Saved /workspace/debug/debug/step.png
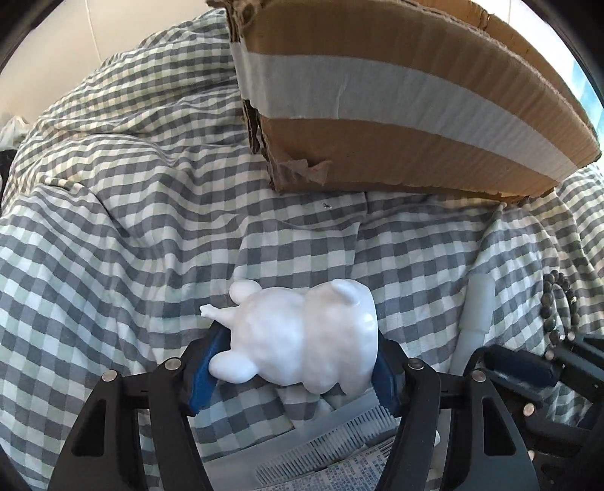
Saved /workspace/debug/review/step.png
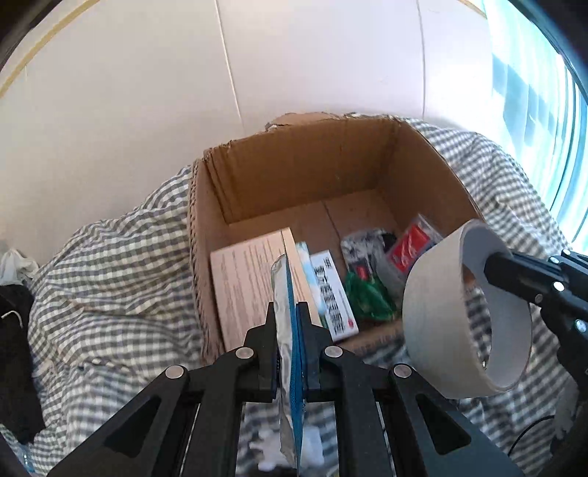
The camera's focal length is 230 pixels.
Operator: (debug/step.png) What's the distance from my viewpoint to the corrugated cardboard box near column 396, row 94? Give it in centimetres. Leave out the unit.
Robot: 6.0
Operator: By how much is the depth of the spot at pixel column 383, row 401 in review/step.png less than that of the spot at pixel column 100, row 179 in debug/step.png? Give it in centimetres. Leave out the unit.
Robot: 7.0
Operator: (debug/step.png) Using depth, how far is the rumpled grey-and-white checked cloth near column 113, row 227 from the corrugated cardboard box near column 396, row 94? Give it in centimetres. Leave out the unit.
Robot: 18.7
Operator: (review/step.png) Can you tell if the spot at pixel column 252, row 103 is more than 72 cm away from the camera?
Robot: No
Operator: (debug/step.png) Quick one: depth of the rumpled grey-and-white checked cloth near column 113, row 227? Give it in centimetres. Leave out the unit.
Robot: 13.3
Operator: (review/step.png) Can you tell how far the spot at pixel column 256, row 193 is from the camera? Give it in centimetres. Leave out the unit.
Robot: 30.3
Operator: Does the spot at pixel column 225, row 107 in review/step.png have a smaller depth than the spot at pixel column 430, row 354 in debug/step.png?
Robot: No
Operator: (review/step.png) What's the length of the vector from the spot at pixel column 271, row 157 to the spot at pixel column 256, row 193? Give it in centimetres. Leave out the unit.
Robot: 6.4
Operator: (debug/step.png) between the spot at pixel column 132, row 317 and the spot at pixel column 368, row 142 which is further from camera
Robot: spot at pixel column 132, row 317
